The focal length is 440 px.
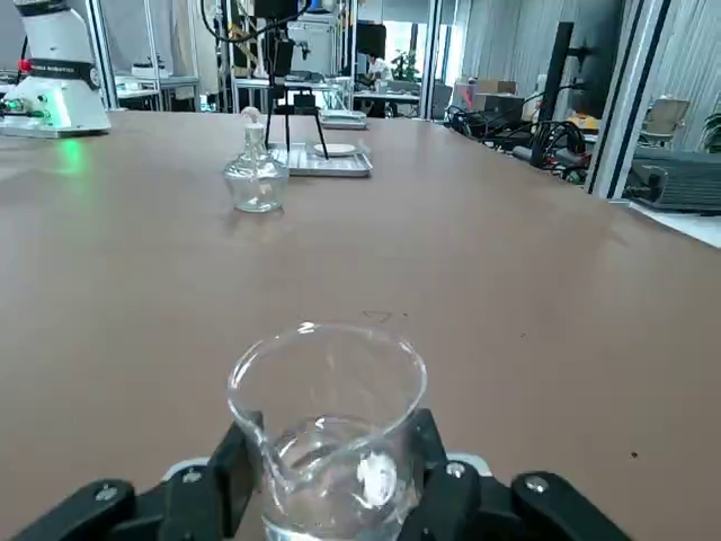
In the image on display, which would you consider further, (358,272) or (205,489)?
(358,272)

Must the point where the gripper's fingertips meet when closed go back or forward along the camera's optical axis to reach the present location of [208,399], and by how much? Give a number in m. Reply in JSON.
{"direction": "forward", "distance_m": 0.067}

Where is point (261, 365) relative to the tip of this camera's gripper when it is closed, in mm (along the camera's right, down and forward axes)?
(-47, -3, 85)

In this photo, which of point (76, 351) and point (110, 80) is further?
point (110, 80)

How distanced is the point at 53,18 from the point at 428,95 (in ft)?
3.939

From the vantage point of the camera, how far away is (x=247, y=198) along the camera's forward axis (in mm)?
504

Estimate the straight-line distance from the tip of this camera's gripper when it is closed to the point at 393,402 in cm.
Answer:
7.0

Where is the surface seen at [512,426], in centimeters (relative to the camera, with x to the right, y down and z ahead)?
(7.5, 7.7, 21.6)

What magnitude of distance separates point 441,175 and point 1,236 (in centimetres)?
61.2

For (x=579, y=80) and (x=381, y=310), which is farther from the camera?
(x=579, y=80)

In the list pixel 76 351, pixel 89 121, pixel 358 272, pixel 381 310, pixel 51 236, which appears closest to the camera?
pixel 76 351

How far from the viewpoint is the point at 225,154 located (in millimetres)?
847

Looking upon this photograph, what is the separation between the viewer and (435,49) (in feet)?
5.348

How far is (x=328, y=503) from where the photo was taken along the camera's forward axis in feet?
0.453

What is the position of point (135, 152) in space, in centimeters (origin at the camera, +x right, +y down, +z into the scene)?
(-42.9, -22.7, 82.2)

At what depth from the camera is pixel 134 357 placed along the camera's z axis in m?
0.250

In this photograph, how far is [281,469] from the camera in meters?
0.139

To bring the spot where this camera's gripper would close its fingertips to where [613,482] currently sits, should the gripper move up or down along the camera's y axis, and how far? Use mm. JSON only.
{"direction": "down", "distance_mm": 37}

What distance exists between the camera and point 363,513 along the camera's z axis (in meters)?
0.138

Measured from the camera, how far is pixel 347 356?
0.249 metres

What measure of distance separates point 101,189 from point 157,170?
13.4cm

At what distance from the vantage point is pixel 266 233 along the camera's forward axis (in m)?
0.449

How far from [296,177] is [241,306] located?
41.2cm

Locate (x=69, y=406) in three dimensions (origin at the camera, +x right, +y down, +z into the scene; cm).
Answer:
(-14.4, 6.6, 21.3)

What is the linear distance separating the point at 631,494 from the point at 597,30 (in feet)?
4.384

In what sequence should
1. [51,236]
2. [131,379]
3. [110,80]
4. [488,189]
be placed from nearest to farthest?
[131,379] < [51,236] < [488,189] < [110,80]

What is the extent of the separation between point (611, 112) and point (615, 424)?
542mm
